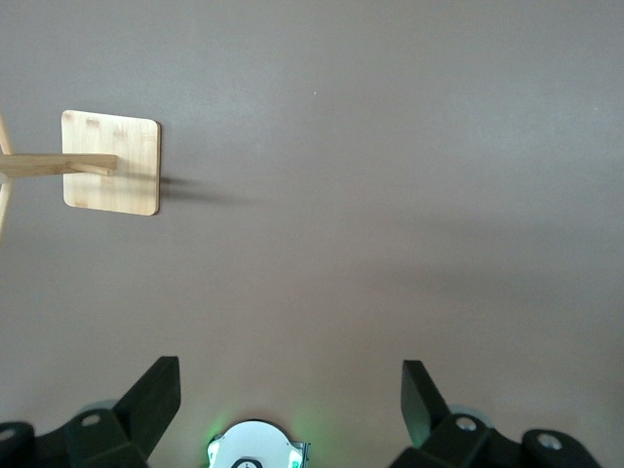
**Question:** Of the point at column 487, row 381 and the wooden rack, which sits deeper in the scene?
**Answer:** point at column 487, row 381

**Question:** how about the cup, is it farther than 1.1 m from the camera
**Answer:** Can't see any cup

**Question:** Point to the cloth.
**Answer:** Cloth not found

